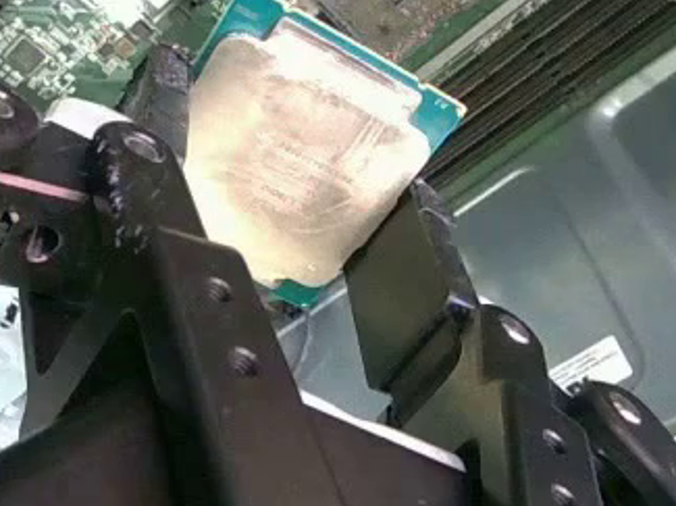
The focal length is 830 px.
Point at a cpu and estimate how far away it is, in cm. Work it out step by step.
Pixel: (321, 128)
Opposite edges: (189, 92), (387, 211)
Size in the image = sqrt((387 - 189)^2 + (211 - 92)^2) = 231 px
True size: about 4.2 cm
Depth = focal length * true size / size in the image = 830 * 4.2 / 231 = 15.1 cm
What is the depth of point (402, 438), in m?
0.092
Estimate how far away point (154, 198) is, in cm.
10.2
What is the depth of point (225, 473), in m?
0.065
